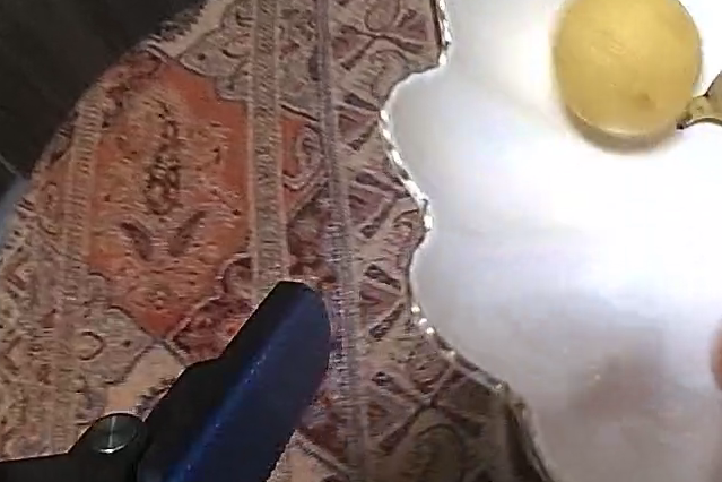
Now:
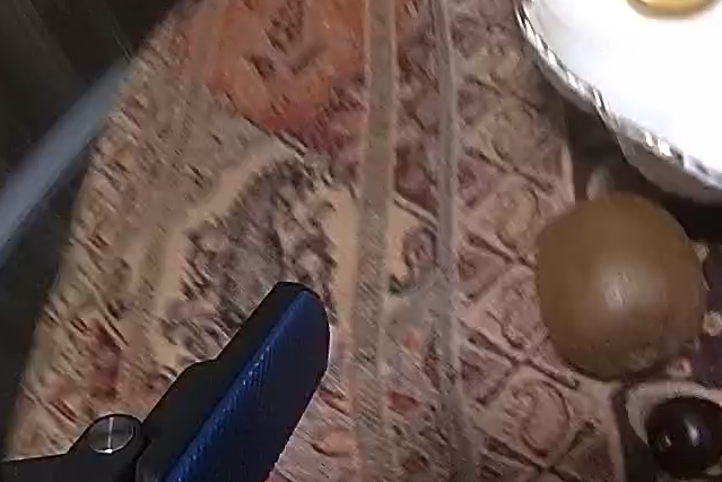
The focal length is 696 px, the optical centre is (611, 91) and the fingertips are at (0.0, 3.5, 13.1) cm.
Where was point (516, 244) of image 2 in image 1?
out of view
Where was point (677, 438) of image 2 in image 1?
out of view
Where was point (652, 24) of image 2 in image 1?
[604, 161]
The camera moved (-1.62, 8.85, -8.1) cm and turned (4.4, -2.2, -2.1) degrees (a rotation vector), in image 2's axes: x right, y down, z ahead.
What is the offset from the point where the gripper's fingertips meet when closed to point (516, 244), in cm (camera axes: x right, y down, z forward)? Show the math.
In image 1: out of view, so can't triangulate
Depth by eye ≈ 26.7 cm
Right of the camera = (x - centre x) · depth / focal length = (516 - 611) · 26.7 / 696 = -3.6 cm
Down from the camera = (y - centre y) · depth / focal length = (244 - 91) · 26.7 / 696 = 5.9 cm
From the fingertips = (right, down, depth) - fingertips = (-3.6, 5.9, 26.7) - (0.0, 3.5, 13.1) = (-3.6, 2.4, 13.6) cm
Between the fingers? no
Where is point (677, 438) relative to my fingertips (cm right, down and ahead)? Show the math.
In image 1: out of view, so can't triangulate
Depth by eye ≈ 20.0 cm
Right of the camera ≈ 2.1 cm
Down from the camera ≈ 11.0 cm
From the fingertips = (right, down, depth) - fingertips = (2.1, 11.0, 20.0) - (0.0, 3.5, 13.1) = (2.1, 7.5, 6.9) cm
Between the fingers? no
